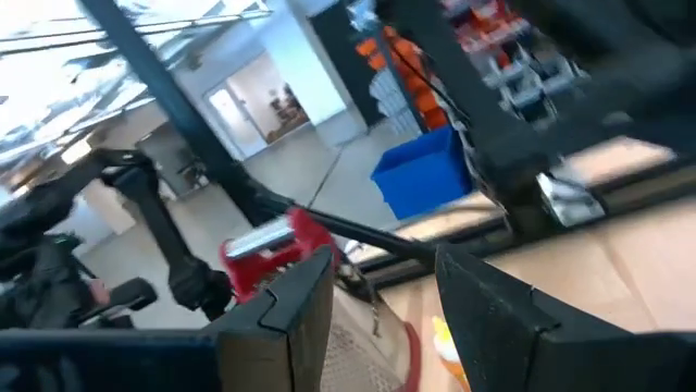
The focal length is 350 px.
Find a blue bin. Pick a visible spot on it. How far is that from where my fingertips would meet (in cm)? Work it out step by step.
Where the fingertips would meet: at (383, 257), depth ≈ 10.9 cm
Blue bin: at (421, 179), depth ≈ 212.4 cm
Forward = object depth - fingertip depth = 212.4 - 10.9 = 201.5 cm
Right of the fingertips ≈ 42.3 cm
Down from the fingertips ≈ -12.6 cm
Straight-line distance = √(forward² + right² + down²) = √(201.5² + 42.3² + (-12.6)²) = 206.3 cm
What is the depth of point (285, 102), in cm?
504.6
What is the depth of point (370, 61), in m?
2.405
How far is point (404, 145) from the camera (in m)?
2.483
